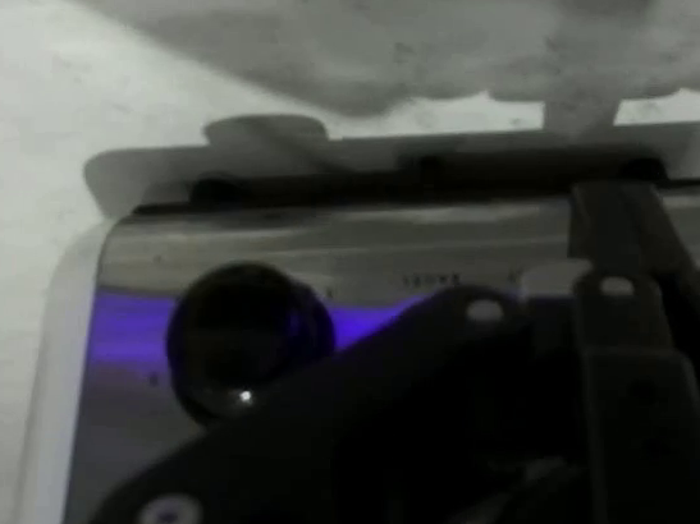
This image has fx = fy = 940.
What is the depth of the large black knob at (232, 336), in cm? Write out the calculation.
Actual size ≈ 2.7 cm
Edge pixels: (172, 376), (307, 288)
Size in the image = √((307 - 172)² + (376 - 288)²) = 161 px
Distance from the camera = focal length · actual size / size in the image = 940 · 2.7 / 161 = 15.8 cm
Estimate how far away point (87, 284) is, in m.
0.189
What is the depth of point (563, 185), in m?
0.235
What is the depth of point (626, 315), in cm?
12.0
